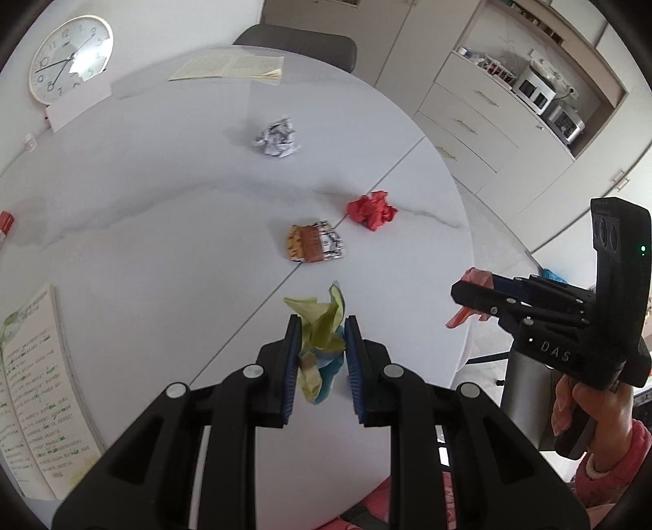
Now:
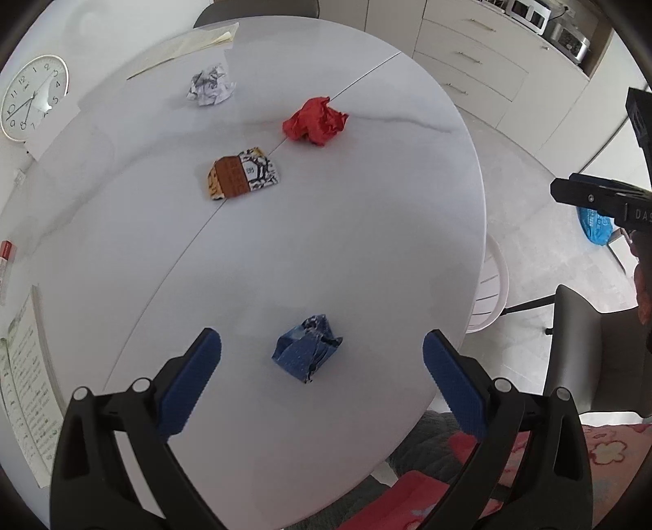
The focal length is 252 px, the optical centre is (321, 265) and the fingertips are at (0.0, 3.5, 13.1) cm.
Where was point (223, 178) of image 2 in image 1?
[306, 246]
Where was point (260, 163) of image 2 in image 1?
[333, 238]
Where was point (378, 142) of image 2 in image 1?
[411, 234]
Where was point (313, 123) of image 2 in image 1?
[375, 214]
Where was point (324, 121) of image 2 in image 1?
[383, 214]
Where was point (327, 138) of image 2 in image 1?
[379, 225]
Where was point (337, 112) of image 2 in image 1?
[390, 206]
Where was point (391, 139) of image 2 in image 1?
[420, 233]
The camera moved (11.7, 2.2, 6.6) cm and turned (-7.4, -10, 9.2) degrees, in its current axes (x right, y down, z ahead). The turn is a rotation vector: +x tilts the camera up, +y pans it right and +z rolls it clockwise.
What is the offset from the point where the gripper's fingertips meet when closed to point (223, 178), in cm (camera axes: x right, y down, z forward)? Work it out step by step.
Same point in image 1: (306, 246)
Lens distortion: too large to triangulate
Depth by eye ≈ 21.3 cm
Right of the camera ≈ -9.1 cm
Down from the camera ≈ -8.1 cm
From the fingertips = (right, down, depth) - fingertips = (-9.1, -8.1, 21.3) - (0.0, 3.5, 13.1) = (-9.1, -11.6, 8.2) cm
Would the fingertips close on that exact spot? no
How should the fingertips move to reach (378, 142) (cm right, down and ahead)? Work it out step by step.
Same point in image 1: (411, 234)
Lens distortion: significant, but it mostly cancels in the depth
Without the rotation = (411, 234) rotated by (7.4, 10, -9.2) degrees = (458, 177)
Shift in x = 458 - 378 = 80 px
Pixels from centre = 458 - 321 = 137 px
Depth = (focal length * move right - pixels from centre * move ahead) / shift = (252 * 11.7 - 137 * 6.6) / 80 = (2948.4 - 904.2) / 80 = 2044.2 / 80 = 25.6 cm
Right of the camera ≈ 6.5 cm
Down from the camera ≈ -14.0 cm
From the fingertips = (right, down, depth) - fingertips = (6.5, -14.0, 25.6) - (0.0, 3.5, 13.1) = (6.5, -17.5, 12.5) cm
Would the fingertips close on that exact spot? no
